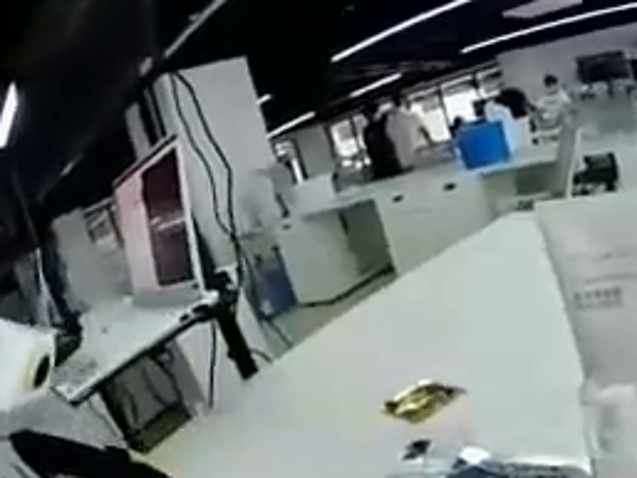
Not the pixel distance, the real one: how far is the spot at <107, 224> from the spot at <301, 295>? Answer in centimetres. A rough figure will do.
250 centimeters
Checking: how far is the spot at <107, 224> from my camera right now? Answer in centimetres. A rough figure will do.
It's about 525 centimeters away.
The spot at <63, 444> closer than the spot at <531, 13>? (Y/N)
Y
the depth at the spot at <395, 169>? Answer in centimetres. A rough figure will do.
The camera is 463 centimeters from the spot at <395, 169>.
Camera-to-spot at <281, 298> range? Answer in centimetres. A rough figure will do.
I'd estimate 426 centimeters.
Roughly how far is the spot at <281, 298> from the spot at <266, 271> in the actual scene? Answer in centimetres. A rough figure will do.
They're about 25 centimeters apart.
